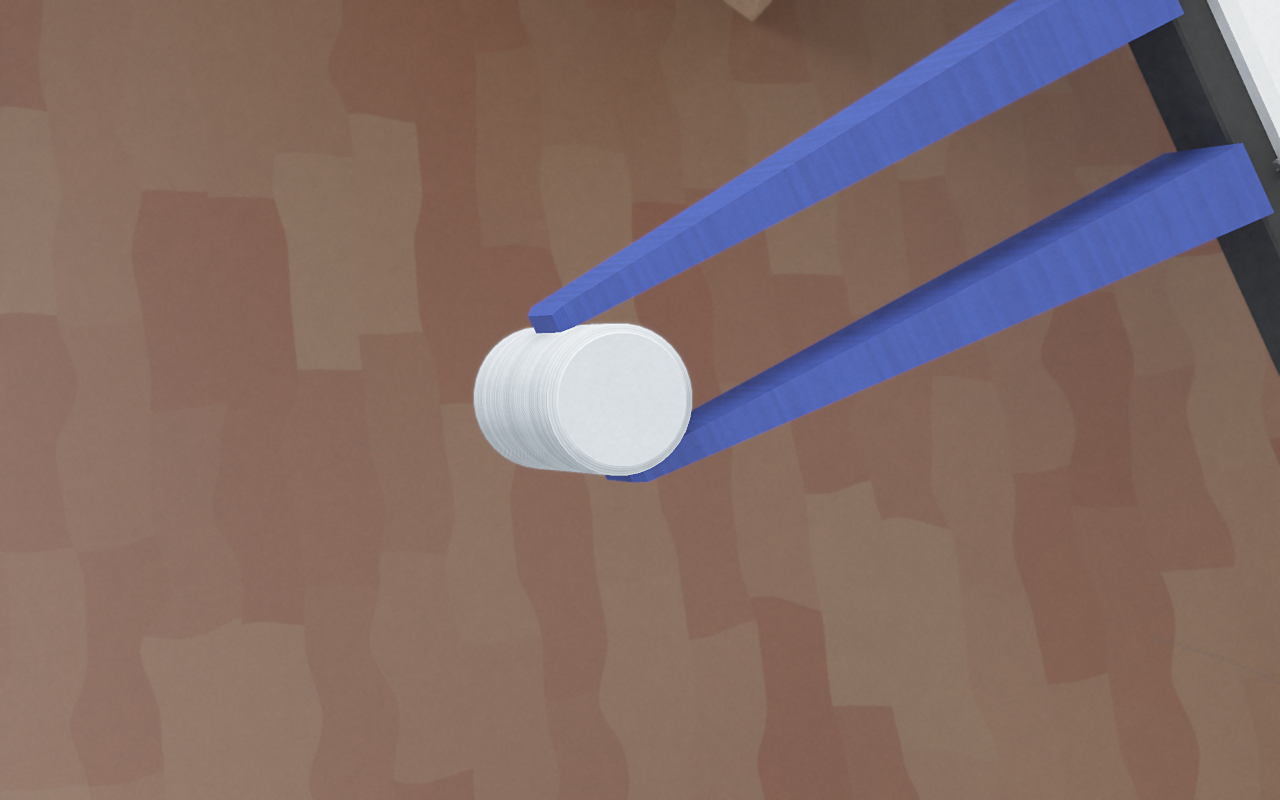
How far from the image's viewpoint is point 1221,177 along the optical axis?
510 millimetres

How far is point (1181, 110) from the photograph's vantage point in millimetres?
523

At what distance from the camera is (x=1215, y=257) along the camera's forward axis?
0.72 metres

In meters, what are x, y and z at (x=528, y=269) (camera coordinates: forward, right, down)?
(0.696, -0.021, -0.025)

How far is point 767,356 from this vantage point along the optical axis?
69.6 cm

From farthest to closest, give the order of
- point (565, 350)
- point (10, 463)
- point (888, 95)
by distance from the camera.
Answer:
point (10, 463), point (888, 95), point (565, 350)

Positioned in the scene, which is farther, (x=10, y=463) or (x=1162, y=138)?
(x=1162, y=138)

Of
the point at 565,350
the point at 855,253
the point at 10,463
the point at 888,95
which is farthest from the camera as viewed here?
the point at 855,253

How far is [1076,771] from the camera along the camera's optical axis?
2.191ft

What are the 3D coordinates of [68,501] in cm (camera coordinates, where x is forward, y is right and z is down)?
(66.0, -10.2, 1.8)

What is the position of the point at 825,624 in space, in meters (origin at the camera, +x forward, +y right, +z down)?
(0.673, 0.034, 0.041)

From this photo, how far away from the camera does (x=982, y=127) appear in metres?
0.73

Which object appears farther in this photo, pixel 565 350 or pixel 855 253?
pixel 855 253

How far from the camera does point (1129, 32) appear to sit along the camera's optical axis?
1.659 ft

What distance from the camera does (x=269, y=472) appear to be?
0.67 meters

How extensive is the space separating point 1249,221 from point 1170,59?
26 millimetres

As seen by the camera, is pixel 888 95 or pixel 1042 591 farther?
pixel 1042 591

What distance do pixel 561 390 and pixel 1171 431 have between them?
0.25m

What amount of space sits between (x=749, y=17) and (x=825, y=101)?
23 millimetres

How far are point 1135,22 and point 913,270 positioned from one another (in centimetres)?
20.6

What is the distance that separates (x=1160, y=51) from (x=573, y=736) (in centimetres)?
19.3

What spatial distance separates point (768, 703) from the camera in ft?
2.18

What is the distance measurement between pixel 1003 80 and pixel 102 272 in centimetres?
23.5
